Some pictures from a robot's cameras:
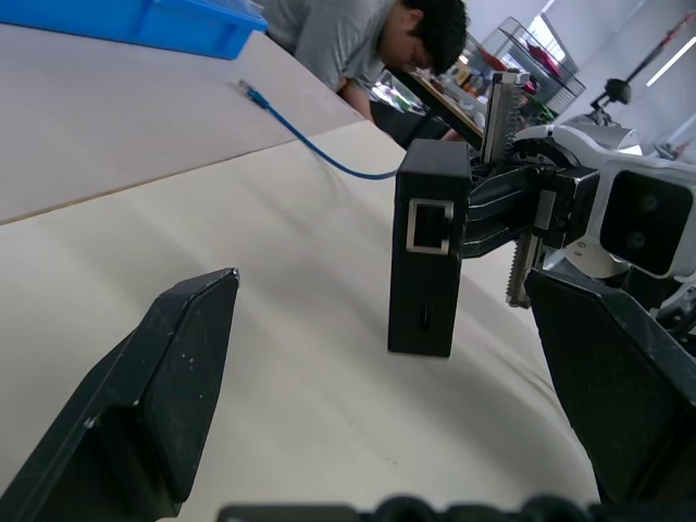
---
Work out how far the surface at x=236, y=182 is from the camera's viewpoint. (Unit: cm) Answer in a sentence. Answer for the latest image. The surface at x=236, y=182 is at a depth of 33.0 cm.
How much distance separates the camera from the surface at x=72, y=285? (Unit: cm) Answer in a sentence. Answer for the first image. The photo places the surface at x=72, y=285 at a depth of 18.9 cm.
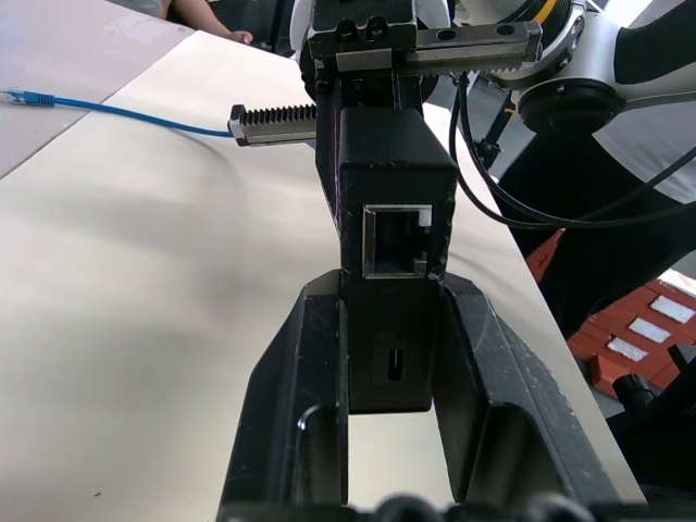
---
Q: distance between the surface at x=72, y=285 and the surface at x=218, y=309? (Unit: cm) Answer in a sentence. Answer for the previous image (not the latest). Measured point to point, the surface at x=72, y=285 and the surface at x=218, y=309 are 14.1 cm apart.
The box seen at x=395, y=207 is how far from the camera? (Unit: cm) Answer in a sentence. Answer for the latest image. Relative to the camera, the box seen at x=395, y=207 sits at a depth of 7.7 cm.
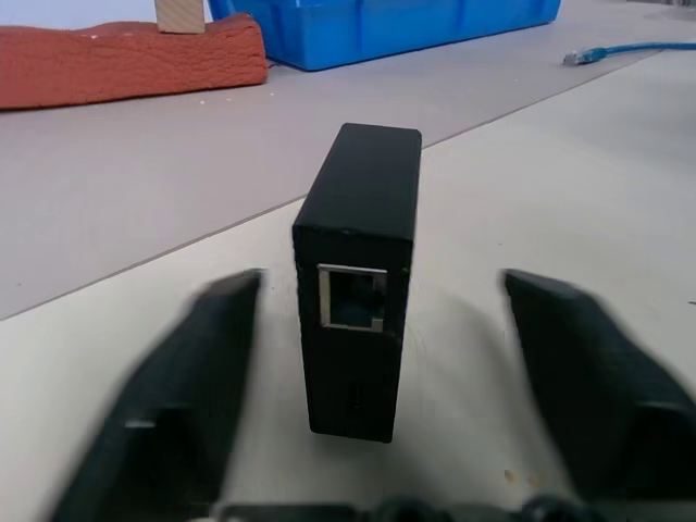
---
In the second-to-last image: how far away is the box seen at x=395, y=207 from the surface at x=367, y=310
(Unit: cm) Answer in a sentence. The actual distance between the surface at x=367, y=310 and the box seen at x=395, y=207 is close to 2.1 cm.
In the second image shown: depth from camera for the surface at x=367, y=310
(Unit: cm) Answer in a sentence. The z-distance from the camera to the surface at x=367, y=310 is 8.3 cm.
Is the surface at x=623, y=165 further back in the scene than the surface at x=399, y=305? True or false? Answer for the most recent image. True
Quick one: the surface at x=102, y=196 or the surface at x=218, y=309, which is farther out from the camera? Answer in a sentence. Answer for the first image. Comparing how far the surface at x=218, y=309 and the surface at x=102, y=196 are from the camera, the farther is the surface at x=102, y=196.
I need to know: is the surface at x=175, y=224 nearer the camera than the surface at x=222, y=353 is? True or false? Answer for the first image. False
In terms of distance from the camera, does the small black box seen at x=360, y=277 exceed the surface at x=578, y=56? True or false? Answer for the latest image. False
